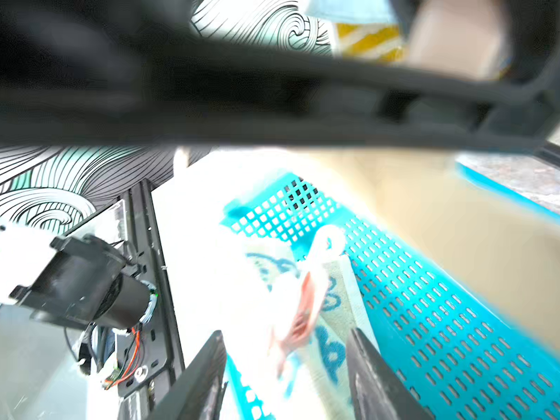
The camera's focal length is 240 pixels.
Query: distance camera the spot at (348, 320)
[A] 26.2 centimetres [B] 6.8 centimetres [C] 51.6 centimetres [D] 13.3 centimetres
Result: [A]
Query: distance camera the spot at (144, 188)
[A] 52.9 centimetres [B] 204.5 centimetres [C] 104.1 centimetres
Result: [A]
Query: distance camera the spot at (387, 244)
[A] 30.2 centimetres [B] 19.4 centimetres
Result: [A]
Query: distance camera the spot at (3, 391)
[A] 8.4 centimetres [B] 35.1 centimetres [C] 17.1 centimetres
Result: [B]
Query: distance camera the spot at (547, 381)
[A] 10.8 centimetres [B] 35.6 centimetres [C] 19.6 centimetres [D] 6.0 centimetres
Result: [C]
